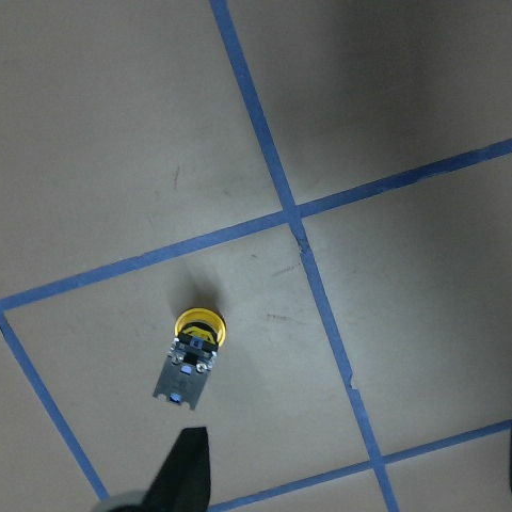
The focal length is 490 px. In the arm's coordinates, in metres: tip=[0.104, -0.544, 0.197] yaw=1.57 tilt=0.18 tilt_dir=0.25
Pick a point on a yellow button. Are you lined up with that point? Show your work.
Yellow button: at (190, 357)
Where the gripper would land: (323, 257)
Offset right in the picture: about -0.096 m
Offset up in the picture: about -0.060 m
Picture right, in the arm's axes = (cos(yaw), sin(yaw)) = (cos(1.57), sin(1.57)) = (0.001, 1.000)
Picture up, in the arm's axes = (-sin(yaw), cos(yaw)) = (-1.000, 0.001)
Move = offset right * picture right + offset up * picture up = -0.096 * (0.001, 1.000) + (-0.060) * (-1.000, 0.001) = (0.060, -0.096) m
Target = tip + move = (0.104, -0.544) + (0.060, -0.096) = (0.164, -0.640) m
Distance to move = sqrt(0.060^2 + (-0.096)^2) = 0.113 m
Lined up (within 0.02 m)? 0.113 >= 0.02, so no
